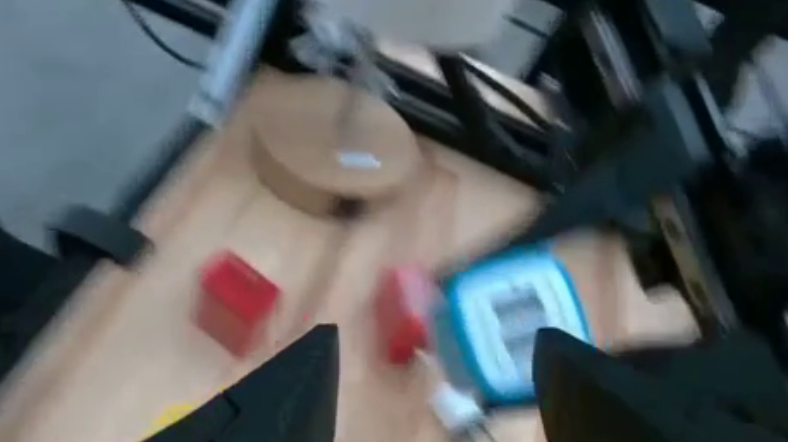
To sit in the horizontal centre of the image, should the red block near <238, 293> move right or left?
Right
To reach the red block near <238, 293>, does the blue-and-white charger block near <510, 296> need to go left or right, judging by the image?
Left
Which way, closer to the camera or farther from it, must the blue-and-white charger block near <510, 296> be carried to arrive at the red block near <238, 293>?
Farther
